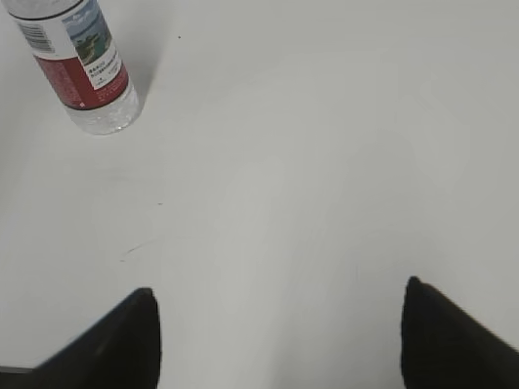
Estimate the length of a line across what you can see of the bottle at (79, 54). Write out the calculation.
True size ≈ 6.1 cm
Opposite edges: (45, 75), (110, 36)
Apparent size = √((110 - 45)² + (75 - 36)²) = 76 px
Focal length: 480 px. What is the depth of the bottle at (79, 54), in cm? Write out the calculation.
Depth = focal length × true size / apparent size = 480 × 6.1 / 76 = 38.5 cm
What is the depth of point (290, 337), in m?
0.34
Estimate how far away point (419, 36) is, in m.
0.51
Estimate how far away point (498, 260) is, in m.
0.36
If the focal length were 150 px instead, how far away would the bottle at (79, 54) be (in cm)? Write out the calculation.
Depth = focal length × true size / apparent size = 150 × 6.1 / 76 = 12.0 cm
